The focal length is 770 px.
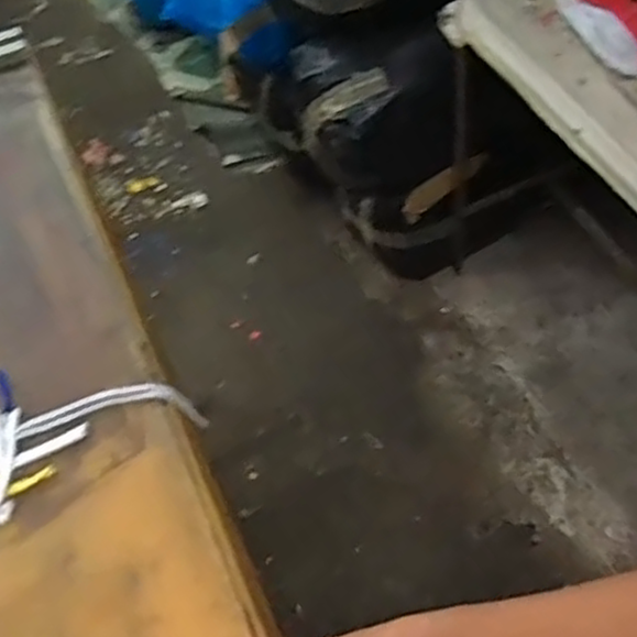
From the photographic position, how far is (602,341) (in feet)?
5.531

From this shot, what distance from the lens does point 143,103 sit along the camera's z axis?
8.254 ft

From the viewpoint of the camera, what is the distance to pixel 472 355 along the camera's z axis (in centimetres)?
178.4

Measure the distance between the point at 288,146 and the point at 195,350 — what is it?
562 millimetres

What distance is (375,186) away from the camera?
1.737 meters

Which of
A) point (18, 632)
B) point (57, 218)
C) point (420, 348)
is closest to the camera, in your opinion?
point (18, 632)

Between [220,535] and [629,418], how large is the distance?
1073mm

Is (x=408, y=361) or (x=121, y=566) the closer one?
(x=121, y=566)

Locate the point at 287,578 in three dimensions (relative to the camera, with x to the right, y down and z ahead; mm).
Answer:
(-57, 520, 1607)

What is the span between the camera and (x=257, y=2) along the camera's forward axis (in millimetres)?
1718

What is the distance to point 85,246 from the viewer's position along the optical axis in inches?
37.67

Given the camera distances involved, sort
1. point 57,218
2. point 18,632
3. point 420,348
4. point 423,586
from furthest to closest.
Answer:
point 420,348 → point 423,586 → point 57,218 → point 18,632

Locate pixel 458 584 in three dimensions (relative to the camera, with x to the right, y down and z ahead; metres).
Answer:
(0.286, 0.535, 1.582)

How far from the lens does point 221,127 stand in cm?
222.9

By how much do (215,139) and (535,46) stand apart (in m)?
1.250

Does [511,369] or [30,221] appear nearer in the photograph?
[30,221]

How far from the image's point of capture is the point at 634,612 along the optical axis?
0.469 m

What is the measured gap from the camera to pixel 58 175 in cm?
105.8

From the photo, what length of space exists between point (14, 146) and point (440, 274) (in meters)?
1.125

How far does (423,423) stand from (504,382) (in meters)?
0.228

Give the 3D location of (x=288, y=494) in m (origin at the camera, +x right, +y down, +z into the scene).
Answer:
(-0.057, 0.363, 1.648)

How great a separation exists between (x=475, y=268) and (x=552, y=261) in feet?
0.645

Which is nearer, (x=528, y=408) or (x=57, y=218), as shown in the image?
(x=57, y=218)
